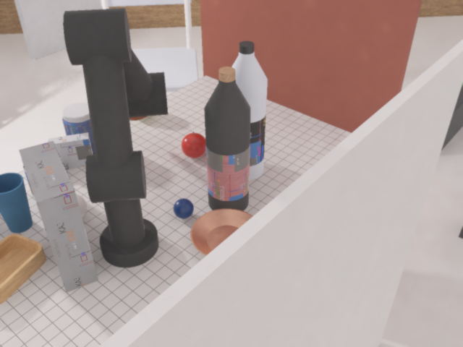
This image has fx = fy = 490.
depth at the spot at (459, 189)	2.28 meters.
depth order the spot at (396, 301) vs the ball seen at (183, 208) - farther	The spot at (396, 301).
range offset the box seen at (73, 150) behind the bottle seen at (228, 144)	0.21 meters.
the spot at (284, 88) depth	1.35 meters.
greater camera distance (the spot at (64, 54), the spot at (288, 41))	The spot at (64, 54).
